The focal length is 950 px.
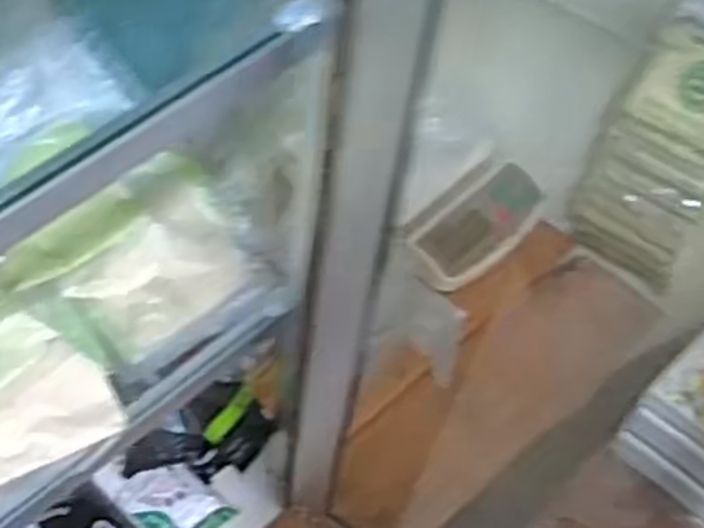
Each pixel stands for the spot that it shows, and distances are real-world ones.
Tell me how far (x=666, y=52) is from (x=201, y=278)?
1.374 feet

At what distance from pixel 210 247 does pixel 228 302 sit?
0.037 metres

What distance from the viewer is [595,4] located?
820mm

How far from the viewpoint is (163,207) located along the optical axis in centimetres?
55.8

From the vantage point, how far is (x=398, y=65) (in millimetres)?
374

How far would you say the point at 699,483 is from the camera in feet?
2.835

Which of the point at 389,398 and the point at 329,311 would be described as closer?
the point at 329,311

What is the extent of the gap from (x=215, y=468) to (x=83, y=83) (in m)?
0.306

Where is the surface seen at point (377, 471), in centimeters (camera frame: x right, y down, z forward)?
(1.3, 17.0, 79.7)

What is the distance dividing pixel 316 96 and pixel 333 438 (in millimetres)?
253

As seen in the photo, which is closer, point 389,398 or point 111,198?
point 111,198

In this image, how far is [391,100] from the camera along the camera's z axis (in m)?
0.389

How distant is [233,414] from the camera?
66.2 cm

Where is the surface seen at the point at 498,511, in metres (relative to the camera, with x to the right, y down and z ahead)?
(0.117, 0.217, 0.876)

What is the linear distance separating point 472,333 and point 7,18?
18.94 inches

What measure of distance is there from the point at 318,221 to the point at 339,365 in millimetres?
99

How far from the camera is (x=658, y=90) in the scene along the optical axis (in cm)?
79.2

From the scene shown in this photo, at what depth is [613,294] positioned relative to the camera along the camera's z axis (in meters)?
0.892

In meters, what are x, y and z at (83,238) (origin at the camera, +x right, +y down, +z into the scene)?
(-0.161, -0.015, 0.543)

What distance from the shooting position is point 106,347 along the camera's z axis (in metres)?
0.520
